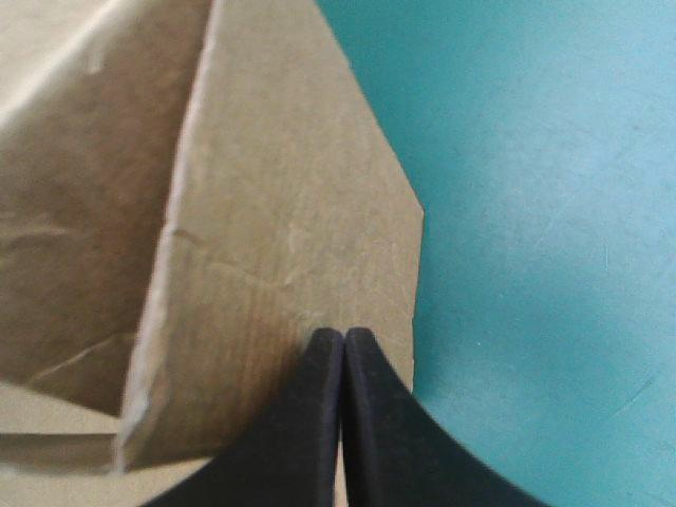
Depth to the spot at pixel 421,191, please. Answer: Looks like 26.1 centimeters.
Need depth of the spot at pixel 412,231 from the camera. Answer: It's 24.0 centimeters away.
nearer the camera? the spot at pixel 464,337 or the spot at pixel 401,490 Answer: The spot at pixel 401,490.
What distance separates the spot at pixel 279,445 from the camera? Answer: The spot at pixel 279,445 sits about 7.3 centimeters away.
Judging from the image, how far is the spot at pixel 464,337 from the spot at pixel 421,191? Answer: It comes to 7.4 centimeters.
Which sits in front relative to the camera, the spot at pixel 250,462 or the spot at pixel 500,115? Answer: The spot at pixel 250,462, it seems.
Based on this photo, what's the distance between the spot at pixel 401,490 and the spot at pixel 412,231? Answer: Approximately 18.2 centimeters.
